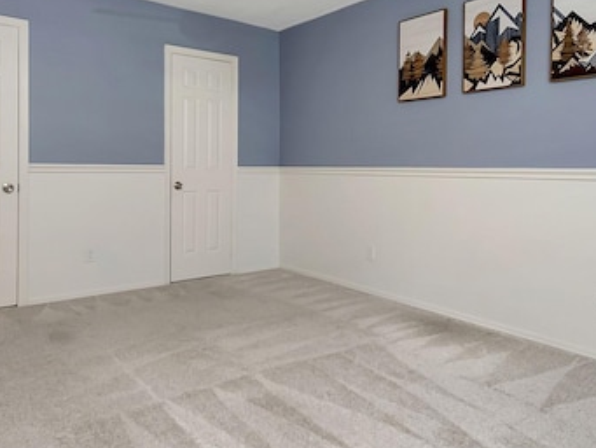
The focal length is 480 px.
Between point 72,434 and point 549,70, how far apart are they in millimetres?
3135

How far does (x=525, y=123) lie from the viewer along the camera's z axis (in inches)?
121

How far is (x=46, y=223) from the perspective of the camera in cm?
376

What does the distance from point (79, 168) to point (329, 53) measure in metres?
2.45

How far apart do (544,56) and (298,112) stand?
2463 millimetres

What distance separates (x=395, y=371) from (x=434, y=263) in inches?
49.4

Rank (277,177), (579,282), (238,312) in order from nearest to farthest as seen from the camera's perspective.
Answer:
(579,282) < (238,312) < (277,177)

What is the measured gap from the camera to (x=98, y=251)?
4.03 metres

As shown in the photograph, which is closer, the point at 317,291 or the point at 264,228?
the point at 317,291

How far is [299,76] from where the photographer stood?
4773 mm

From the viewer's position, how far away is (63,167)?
3782mm

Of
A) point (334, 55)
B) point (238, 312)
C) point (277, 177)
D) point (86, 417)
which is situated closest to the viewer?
point (86, 417)

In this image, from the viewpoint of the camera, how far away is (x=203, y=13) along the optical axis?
14.3ft

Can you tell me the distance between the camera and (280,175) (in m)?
5.14

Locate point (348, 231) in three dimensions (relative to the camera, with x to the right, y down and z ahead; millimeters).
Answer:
(451, 48, 4384)

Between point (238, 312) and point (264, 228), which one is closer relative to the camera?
point (238, 312)

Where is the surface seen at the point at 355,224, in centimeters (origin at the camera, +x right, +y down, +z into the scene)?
(51, -1, 431)

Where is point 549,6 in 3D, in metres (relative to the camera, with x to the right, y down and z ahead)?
(1.53, -1.33, 2.83)

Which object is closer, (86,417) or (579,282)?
(86,417)

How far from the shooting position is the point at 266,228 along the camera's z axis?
16.7ft

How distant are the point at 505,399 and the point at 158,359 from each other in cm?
177

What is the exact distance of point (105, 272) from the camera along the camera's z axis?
4.08m

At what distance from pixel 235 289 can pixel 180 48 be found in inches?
88.4
